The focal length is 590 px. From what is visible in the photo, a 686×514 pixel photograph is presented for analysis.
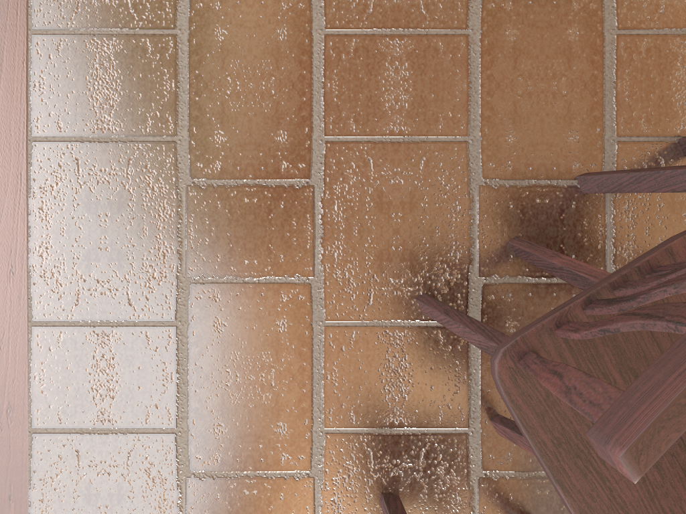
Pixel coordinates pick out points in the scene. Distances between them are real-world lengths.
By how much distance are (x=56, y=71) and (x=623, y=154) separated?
5.27 feet

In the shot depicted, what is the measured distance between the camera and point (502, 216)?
167 cm

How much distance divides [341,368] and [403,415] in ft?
0.71

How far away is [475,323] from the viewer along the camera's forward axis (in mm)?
1237

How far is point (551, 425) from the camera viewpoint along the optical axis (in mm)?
811

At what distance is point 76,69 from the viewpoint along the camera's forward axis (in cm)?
167

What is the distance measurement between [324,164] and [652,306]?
1.23 meters

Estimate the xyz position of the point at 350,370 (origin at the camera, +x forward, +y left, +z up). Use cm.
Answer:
(167, -2, -32)

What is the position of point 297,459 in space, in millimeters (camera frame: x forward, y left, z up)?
(1666, 129, -568)

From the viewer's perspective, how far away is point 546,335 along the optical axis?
811mm

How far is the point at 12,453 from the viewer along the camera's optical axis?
1665 millimetres

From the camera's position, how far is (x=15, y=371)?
65.6 inches

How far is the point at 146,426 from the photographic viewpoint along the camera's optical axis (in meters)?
1.67

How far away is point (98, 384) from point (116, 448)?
0.18m

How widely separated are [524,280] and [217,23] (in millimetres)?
1121

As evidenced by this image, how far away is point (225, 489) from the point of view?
1.67 metres

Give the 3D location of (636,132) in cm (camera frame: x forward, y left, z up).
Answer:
(167, -82, 35)

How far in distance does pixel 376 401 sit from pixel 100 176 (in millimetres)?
1000
